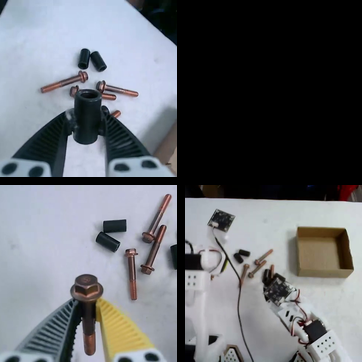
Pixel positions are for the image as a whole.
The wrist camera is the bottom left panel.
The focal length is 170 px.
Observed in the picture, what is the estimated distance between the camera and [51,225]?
0.937 feet

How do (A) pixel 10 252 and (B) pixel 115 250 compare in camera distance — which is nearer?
(B) pixel 115 250

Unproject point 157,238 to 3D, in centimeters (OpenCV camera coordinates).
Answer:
(10.0, -5.0, 23.9)

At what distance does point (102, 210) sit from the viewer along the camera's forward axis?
10.45 inches

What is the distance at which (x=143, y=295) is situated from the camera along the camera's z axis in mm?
243

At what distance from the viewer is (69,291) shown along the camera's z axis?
270mm

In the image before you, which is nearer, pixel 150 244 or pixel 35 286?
pixel 150 244

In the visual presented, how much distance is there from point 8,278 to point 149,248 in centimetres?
24.1

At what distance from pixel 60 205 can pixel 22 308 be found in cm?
18.5

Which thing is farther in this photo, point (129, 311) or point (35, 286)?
point (35, 286)

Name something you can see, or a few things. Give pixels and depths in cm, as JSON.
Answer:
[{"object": "copper bolt", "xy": [87, 295], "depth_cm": 10.7}]

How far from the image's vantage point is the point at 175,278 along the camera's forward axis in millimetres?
233

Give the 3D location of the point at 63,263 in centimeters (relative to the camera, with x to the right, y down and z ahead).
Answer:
(-4.2, -1.6, 27.6)

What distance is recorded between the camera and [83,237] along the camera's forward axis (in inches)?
10.66

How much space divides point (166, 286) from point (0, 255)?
0.28m

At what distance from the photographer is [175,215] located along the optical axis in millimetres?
239

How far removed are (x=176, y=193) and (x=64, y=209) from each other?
0.17 meters

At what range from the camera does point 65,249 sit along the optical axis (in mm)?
277
